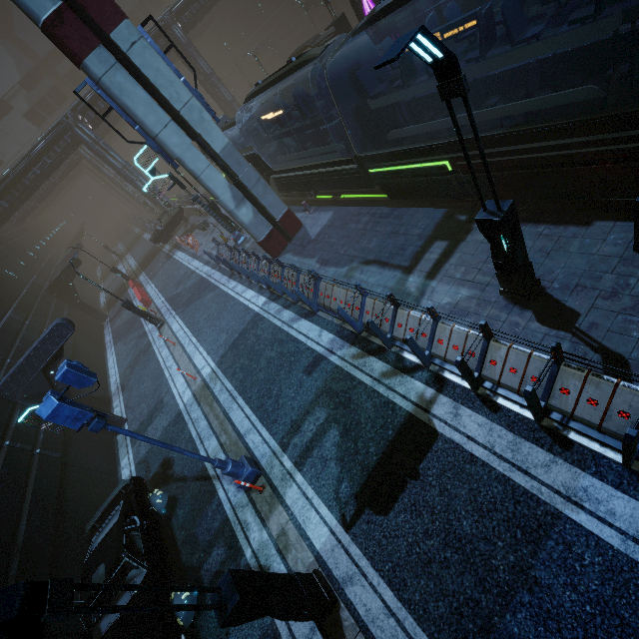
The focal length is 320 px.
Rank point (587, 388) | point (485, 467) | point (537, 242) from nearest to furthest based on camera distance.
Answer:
point (587, 388) → point (485, 467) → point (537, 242)

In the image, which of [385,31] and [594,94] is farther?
[385,31]

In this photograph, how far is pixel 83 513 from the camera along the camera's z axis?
34.2 ft

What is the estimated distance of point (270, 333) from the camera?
12234mm

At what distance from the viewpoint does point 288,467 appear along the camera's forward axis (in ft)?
27.4

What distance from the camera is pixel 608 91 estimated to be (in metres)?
5.90

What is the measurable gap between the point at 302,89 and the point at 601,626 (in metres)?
16.8

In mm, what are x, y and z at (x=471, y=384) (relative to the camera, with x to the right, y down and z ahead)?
(3023, 1298, 6344)

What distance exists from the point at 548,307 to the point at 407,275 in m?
3.78

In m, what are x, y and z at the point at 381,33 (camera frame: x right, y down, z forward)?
(3.63, -16.62, 18.56)

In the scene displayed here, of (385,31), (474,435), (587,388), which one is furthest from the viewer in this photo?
(385,31)

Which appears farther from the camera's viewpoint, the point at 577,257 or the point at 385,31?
the point at 385,31

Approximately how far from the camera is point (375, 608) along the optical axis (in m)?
5.61

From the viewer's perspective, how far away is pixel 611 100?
6152 millimetres

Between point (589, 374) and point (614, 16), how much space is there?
18.2 ft

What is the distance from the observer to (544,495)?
5117 millimetres

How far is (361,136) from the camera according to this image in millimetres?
10742

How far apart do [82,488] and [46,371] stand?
16.4ft

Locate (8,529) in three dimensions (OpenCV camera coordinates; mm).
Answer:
(-8054, 5442, 8273)

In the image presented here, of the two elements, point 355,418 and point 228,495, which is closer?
point 355,418

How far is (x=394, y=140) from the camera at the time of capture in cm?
1030

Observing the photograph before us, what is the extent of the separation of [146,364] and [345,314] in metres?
14.0

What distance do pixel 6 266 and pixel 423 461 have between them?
34.8 meters
